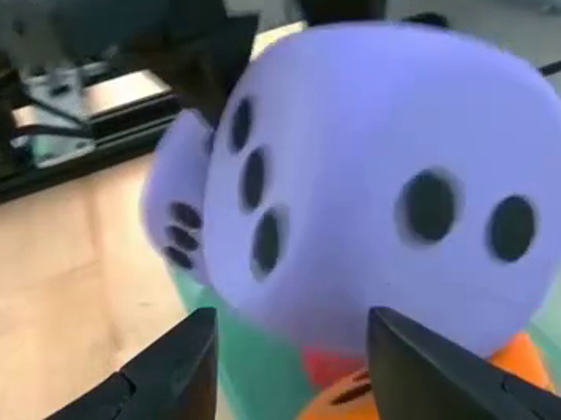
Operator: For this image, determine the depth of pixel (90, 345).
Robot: 12.3 inches.
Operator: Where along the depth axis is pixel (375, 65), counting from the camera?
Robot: 5.0 inches.
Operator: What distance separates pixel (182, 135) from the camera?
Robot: 8.6 inches.
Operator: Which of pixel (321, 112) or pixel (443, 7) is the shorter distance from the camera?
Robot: Pixel (321, 112).
